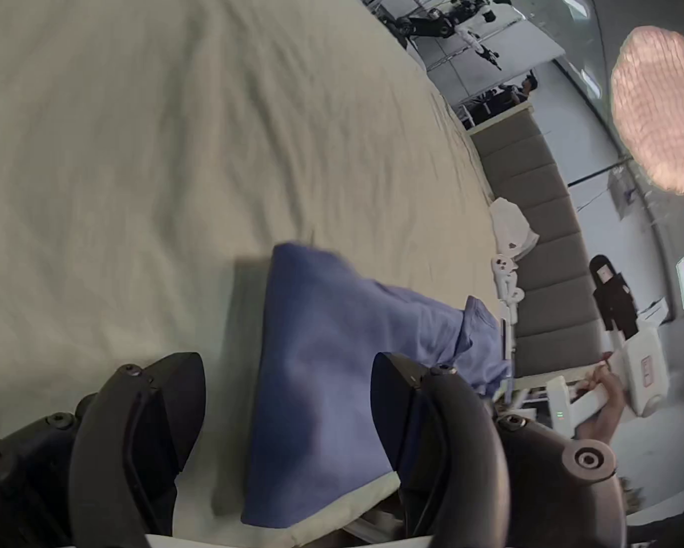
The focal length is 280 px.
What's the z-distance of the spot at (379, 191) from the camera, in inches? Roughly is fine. Around 11 inches.
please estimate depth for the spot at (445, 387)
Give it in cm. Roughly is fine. The camera is 8 centimeters from the spot at (445, 387).
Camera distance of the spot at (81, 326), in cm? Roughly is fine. Somewhere near 7 centimeters.
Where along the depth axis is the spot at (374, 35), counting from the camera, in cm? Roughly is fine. Approximately 53 centimeters.
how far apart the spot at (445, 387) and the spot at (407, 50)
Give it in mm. Estimated: 2823 millimeters.
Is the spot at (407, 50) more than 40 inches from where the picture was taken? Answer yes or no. Yes.
